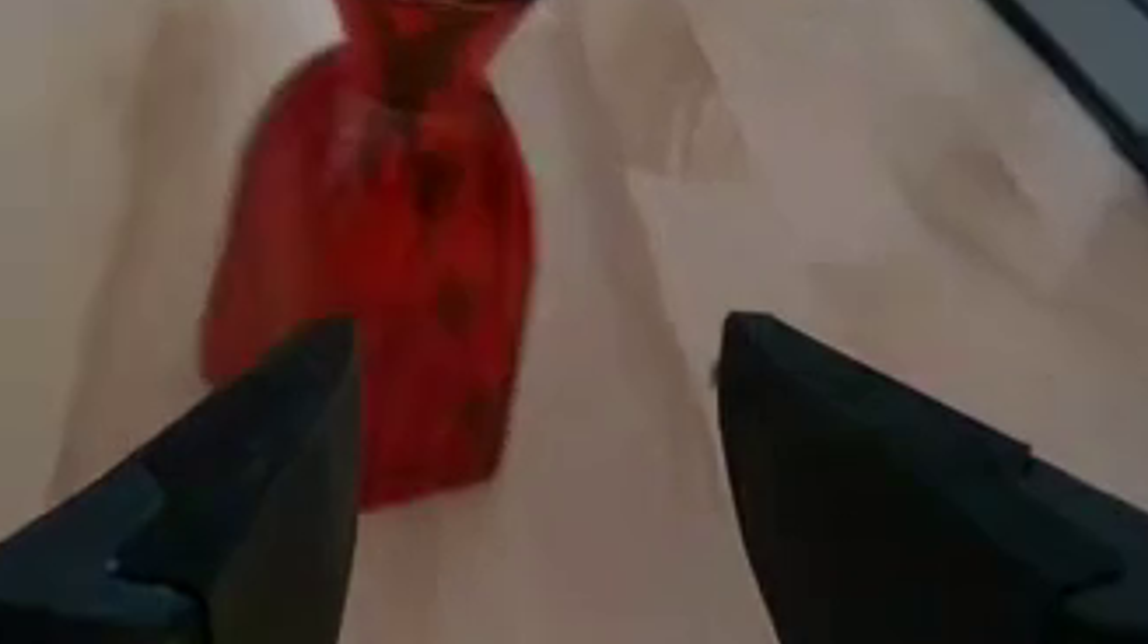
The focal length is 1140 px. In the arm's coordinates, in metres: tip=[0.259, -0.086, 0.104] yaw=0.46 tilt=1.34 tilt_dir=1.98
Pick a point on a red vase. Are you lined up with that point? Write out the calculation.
Red vase: pixel (379, 229)
Where the gripper would land, going straight down: below the image
Error right in the image ≈ -0.013 m
Error up in the image ≈ 0.063 m
Image right, in the arm's axes = (cos(yaw), sin(yaw)) = (cos(0.46), sin(0.46)) = (0.896, 0.444)
Image up, in the arm's axes = (-sin(yaw), cos(yaw)) = (-0.444, 0.896)
Move = error right * image right + error up * image up = -0.013 * (0.896, 0.444) + 0.063 * (-0.444, 0.896) = (-0.040, 0.051) m
Target = tip + move = (0.259, -0.086) + (-0.040, 0.051) = (0.219, -0.035) m
Distance to move = sqrt((-0.040)^2 + 0.051^2) = 0.065 m
Lined up (within 0.02 m)? 0.065 >= 0.02, so no
